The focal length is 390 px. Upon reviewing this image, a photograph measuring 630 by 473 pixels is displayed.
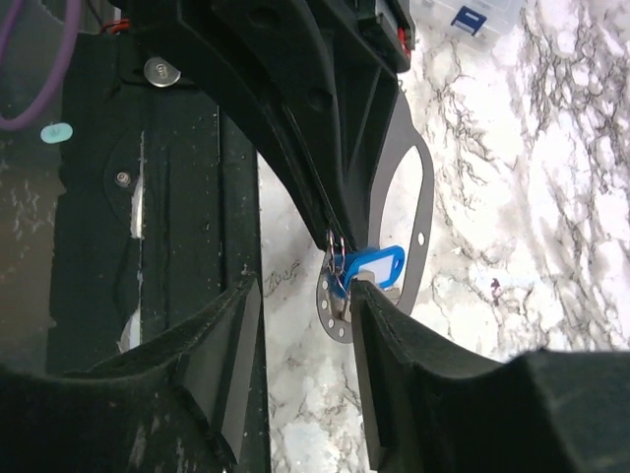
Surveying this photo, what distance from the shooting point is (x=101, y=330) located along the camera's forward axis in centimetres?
28.2

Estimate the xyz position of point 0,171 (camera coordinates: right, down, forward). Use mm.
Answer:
(-246, -52, 295)

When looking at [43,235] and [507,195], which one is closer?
[43,235]

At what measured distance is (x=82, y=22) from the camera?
1.092 ft

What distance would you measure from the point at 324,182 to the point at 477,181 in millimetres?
268

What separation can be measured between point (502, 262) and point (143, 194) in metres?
0.320

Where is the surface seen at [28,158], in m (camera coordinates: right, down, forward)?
(-0.229, -0.064, 0.300)

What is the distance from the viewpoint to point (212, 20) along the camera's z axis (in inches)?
4.28

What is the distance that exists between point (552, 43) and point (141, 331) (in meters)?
0.510

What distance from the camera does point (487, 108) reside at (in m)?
0.392

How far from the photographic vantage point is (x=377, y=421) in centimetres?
10.1

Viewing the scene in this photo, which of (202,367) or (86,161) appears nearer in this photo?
(202,367)

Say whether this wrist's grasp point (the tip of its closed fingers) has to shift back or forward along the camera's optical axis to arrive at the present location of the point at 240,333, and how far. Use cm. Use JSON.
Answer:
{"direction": "back", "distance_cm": 2.3}

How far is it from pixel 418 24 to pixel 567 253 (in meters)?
0.277

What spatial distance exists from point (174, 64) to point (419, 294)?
27.3cm

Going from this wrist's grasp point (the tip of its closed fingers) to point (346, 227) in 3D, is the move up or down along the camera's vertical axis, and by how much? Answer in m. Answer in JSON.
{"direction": "up", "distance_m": 0.025}

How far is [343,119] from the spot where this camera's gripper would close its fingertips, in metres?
0.070

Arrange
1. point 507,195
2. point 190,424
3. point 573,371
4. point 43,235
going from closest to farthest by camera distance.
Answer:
point 573,371
point 190,424
point 43,235
point 507,195

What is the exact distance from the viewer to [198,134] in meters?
0.334

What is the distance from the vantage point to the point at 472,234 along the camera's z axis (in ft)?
1.169

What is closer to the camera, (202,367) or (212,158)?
(202,367)

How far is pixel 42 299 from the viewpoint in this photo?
28.0 cm

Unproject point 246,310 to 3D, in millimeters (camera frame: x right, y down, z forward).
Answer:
(-25, 25, 136)

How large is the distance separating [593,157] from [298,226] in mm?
324

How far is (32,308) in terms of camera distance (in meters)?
0.278

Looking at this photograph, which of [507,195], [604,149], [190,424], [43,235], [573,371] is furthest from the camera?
[604,149]

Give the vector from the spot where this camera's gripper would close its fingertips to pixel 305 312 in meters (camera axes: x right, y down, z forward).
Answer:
(-0.004, 0.040, 0.165)
